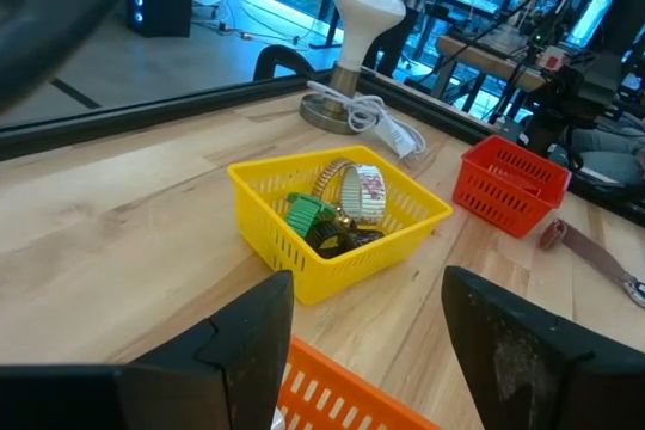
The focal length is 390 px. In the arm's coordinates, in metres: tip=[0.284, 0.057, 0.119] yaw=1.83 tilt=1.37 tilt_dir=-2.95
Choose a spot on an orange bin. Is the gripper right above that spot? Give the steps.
Orange bin: pixel (341, 400)
Spot straight below the gripper: below the image
Gap right in the image ≈ 0.017 m
Gap up in the image ≈ 0.019 m
Image right, in the arm's axes = (cos(yaw), sin(yaw)) = (cos(1.83), sin(1.83)) = (-0.256, 0.967)
Image up, in the arm's axes = (-sin(yaw), cos(yaw)) = (-0.967, -0.256)
Move = gap right × image right + gap up × image up = 0.017 × (-0.256, 0.967) + 0.019 × (-0.967, -0.256) = (-0.023, 0.012) m
Target = tip + move = (0.284, 0.057) + (-0.023, 0.012) = (0.261, 0.069) m
Length of the move = √((-0.023)² + 0.012²) = 0.026 m
Lined up (within 0.02 m)? 0.026 ≥ 0.02, so no
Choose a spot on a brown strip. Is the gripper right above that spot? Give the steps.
Brown strip: pixel (587, 249)
Spot straight below the gripper: below the image
Gap right in the image ≈ 0.322 m
Gap up in the image ≈ 0.274 m
Image right, in the arm's axes = (cos(yaw), sin(yaw)) = (cos(1.83), sin(1.83)) = (-0.256, 0.967)
Image up, in the arm's axes = (-sin(yaw), cos(yaw)) = (-0.967, -0.256)
Move = gap right × image right + gap up × image up = 0.322 × (-0.256, 0.967) + 0.274 × (-0.967, -0.256) = (-0.347, 0.241) m
Target = tip + move = (0.284, 0.057) + (-0.347, 0.241) = (-0.063, 0.298) m
Length of the move = √((-0.347)² + 0.241²) = 0.422 m
Lined up (within 0.02 m)? 0.422 ≥ 0.02, so no
